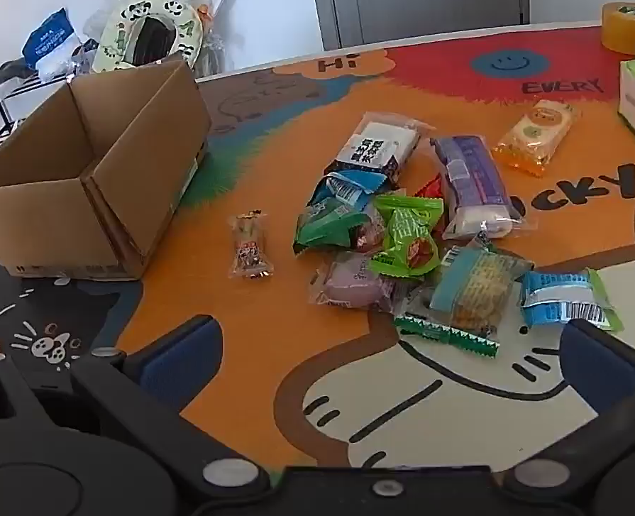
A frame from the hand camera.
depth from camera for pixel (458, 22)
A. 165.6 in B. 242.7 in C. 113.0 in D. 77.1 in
D
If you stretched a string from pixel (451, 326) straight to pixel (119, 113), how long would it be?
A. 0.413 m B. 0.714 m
A
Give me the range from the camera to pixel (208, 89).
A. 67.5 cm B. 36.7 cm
A
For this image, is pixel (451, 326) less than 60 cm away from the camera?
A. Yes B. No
A
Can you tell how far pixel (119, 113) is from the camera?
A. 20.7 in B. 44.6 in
A
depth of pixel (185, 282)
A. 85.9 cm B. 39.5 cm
B
